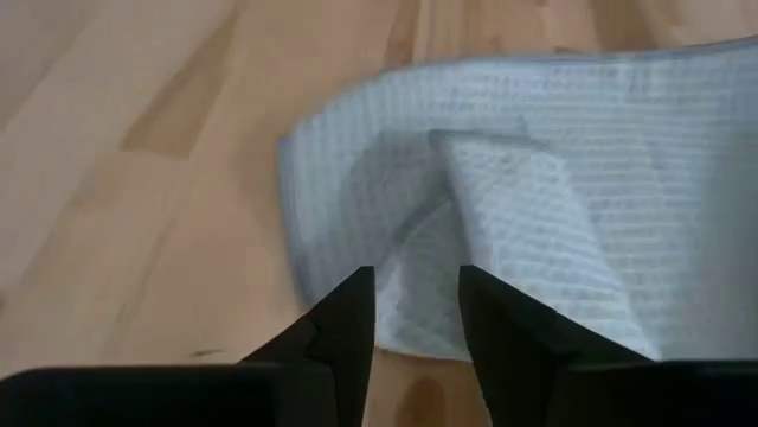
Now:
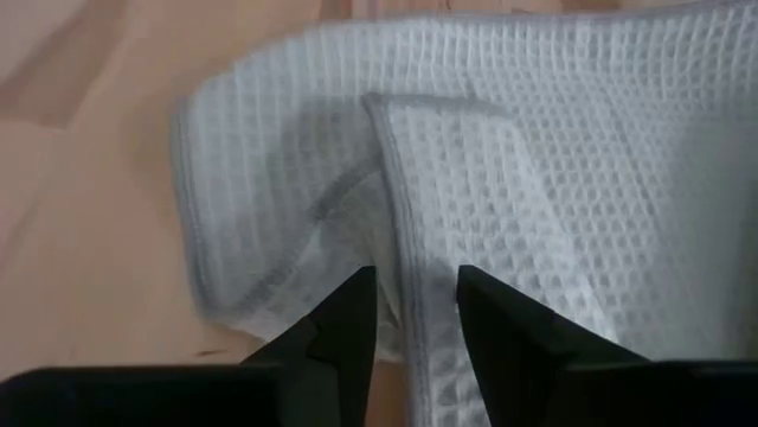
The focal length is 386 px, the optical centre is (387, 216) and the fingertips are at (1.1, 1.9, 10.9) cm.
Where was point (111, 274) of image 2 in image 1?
[228, 281]
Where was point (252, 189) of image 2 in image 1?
[342, 214]
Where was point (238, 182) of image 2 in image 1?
[330, 207]
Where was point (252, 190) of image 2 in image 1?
[342, 215]
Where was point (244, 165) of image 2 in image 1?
[335, 193]
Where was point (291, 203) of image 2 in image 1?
[373, 226]
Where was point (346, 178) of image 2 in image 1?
[423, 203]
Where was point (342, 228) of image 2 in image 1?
[422, 247]
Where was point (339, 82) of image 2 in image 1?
[410, 119]
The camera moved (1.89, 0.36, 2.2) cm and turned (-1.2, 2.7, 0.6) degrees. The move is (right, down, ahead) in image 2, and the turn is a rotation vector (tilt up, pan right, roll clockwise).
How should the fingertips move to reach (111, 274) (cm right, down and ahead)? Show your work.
Match in image 1: (228, 281)
Lens distortion: small
With the camera's turn undone = (228, 281) rotated by (1.2, -2.7, -0.6) degrees = (208, 276)
Parallax in x = 208 - 111 = 97 px
Pixels from centre = 208 - 387 = -179 px
Depth = (focal length * move right - pixels from centre * move ahead) / parallax = (386 * 1.89 - (-179) * 2.2) / 97 = (729.54 - (-393.8)) / 97 = 1123.34 / 97 = 11.6 cm
Right of the camera = (x - centre x) * depth / focal length = (111 - 387) * 11.6 / 386 = -8.3 cm
Down from the camera = (y - centre y) * depth / focal length = (274 - 216) * 11.6 / 386 = 1.7 cm
From the fingertips = (right, down, depth) - fingertips = (-8.3, 1.7, 11.6) - (1.1, 1.9, 10.9) = (-9.4, -0.2, 0.7) cm
Between the fingers? no
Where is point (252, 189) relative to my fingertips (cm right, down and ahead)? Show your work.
Match in image 1: (342, 214)
Lens distortion: small
With the camera's turn undone = (342, 214) rotated by (1.2, -2.7, -0.6) degrees = (323, 206)
Parallax in x = 323 - 252 = 71 px
Pixels from centre = 323 - 387 = -64 px
Depth = (focal length * move right - pixels from centre * move ahead) / parallax = (386 * 1.89 - (-64) * 2.2) / 71 = (729.54 - (-140.8)) / 71 = 870.34 / 71 = 12.3 cm
Right of the camera = (x - centre x) * depth / focal length = (252 - 387) * 12.3 / 386 = -4.3 cm
Down from the camera = (y - centre y) * depth / focal length = (189 - 216) * 12.3 / 386 = -0.9 cm
From the fingertips = (right, down, depth) - fingertips = (-4.3, -0.9, 12.3) - (1.1, 1.9, 10.9) = (-5.4, -2.8, 1.4) cm
Between the fingers? no
